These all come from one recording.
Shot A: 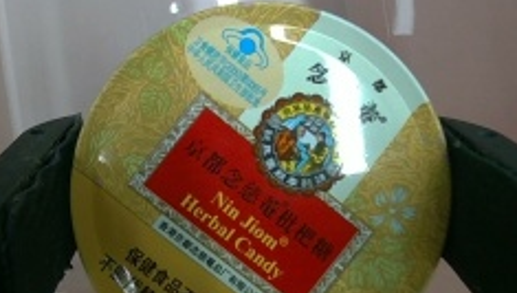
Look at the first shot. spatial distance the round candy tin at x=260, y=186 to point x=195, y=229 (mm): 13
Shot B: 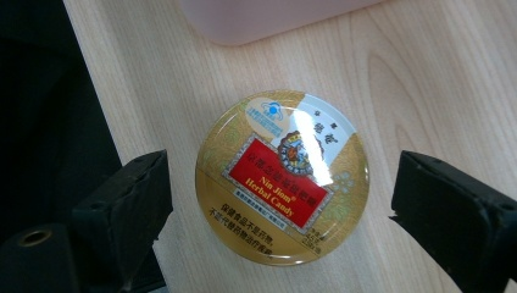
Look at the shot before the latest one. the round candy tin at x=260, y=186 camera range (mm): 81
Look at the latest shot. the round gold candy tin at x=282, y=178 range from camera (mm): 105
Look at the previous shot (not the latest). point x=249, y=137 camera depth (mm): 80
